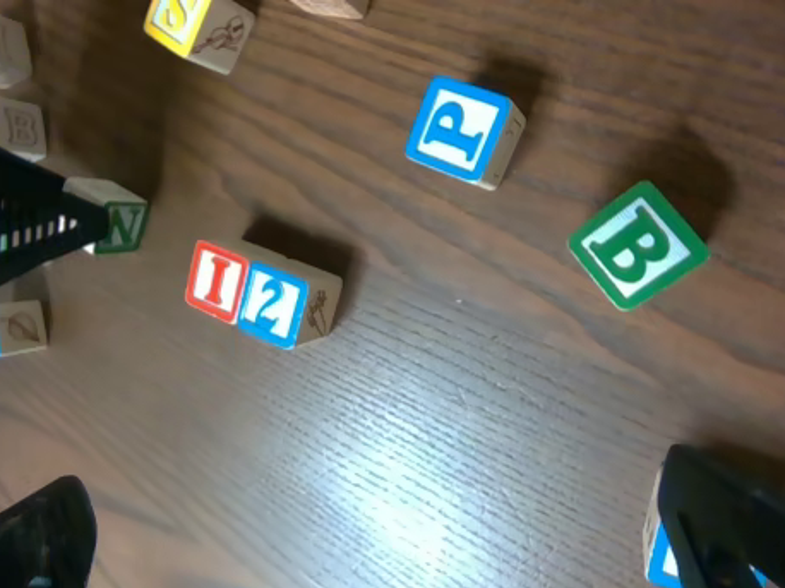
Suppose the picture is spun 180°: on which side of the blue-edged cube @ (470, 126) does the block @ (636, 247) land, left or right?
Left

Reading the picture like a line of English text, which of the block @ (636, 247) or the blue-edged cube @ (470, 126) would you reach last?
The block

